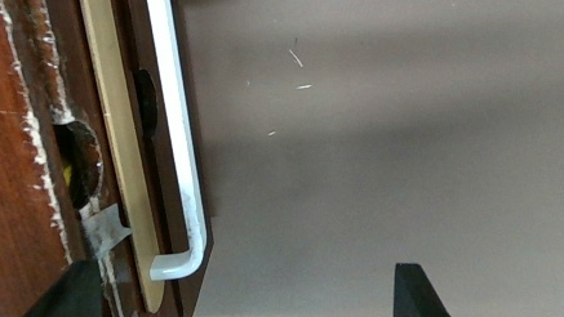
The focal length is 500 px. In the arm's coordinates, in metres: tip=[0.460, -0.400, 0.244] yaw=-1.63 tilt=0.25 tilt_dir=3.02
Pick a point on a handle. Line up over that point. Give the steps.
Handle: at (168, 266)
Spot straight below the gripper: (272, 59)
Gap right in the image ≈ -0.051 m
Gap up in the image ≈ -0.065 m
Image right, in the arm's axes = (cos(yaw), sin(yaw)) = (cos(-1.63), sin(-1.63)) = (-0.059, -0.998)
Image up, in the arm's axes = (-sin(yaw), cos(yaw)) = (0.998, -0.059)
Move = gap right × image right + gap up × image up = -0.051 × (-0.059, -0.998) + (-0.065) × (0.998, -0.059) = (-0.062, 0.055) m
Target = tip + move = (0.460, -0.400) + (-0.062, 0.055) = (0.398, -0.345) m
Length of the move = √((-0.062)² + 0.055²) = 0.083 m
Already lined up (within 0.02 m)? 0.083 ≥ 0.02, so no
